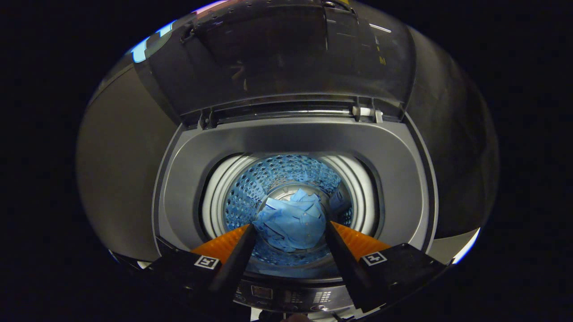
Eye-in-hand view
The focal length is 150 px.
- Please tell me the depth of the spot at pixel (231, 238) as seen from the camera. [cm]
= 11.4
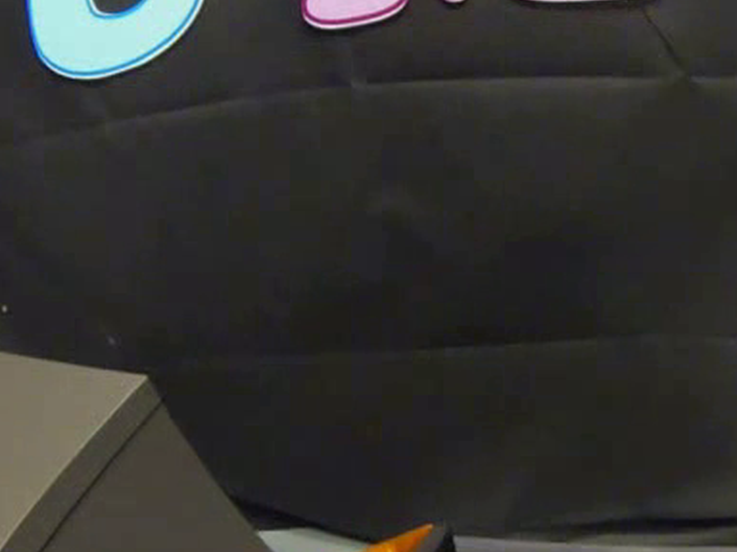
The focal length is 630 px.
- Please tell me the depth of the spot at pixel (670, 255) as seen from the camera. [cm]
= 61.7
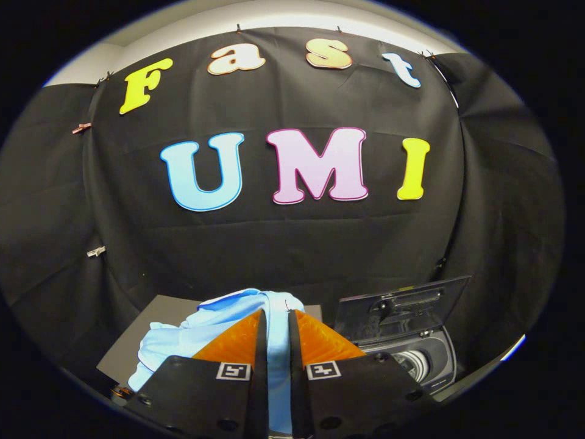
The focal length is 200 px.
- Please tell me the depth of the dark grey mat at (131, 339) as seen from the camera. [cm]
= 23.3
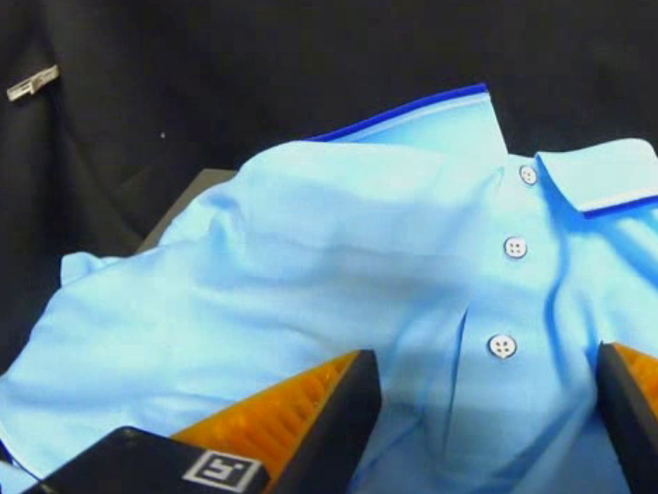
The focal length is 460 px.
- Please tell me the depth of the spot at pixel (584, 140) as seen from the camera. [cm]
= 61.5
